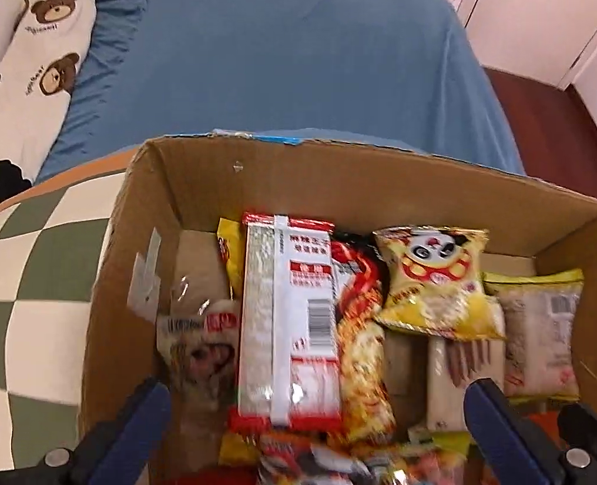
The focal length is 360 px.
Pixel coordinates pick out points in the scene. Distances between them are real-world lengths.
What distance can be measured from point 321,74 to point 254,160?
0.758m

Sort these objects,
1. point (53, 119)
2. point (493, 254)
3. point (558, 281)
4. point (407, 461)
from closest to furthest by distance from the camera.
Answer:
1. point (407, 461)
2. point (558, 281)
3. point (493, 254)
4. point (53, 119)

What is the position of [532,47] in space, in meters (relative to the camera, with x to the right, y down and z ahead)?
(1.238, -1.099, 1.452)

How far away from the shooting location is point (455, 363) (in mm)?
223

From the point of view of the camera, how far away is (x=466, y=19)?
54.51 inches

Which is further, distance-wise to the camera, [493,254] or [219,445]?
[493,254]

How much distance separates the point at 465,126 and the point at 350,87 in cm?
29.4

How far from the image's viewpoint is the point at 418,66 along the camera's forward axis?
2.816ft

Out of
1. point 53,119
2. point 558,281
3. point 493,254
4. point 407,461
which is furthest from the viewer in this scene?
point 53,119

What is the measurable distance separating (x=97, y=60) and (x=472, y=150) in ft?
3.474

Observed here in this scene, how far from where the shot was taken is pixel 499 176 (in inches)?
7.61

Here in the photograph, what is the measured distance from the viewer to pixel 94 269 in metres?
0.245

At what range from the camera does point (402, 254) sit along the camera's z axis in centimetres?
24.0

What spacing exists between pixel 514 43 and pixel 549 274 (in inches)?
73.06

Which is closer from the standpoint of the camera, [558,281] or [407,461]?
[407,461]

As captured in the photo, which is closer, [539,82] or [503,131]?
[503,131]

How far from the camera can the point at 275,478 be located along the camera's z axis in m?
0.166

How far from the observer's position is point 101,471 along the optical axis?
6.1 centimetres

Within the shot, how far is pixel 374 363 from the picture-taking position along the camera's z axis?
211 millimetres

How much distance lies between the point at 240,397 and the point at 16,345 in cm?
19.6

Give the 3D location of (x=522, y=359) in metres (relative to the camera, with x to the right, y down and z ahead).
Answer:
(0.166, 0.084, 0.220)

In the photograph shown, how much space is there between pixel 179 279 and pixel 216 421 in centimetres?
10.3

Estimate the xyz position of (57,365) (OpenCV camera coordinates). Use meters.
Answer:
(-0.178, 0.085, 0.210)
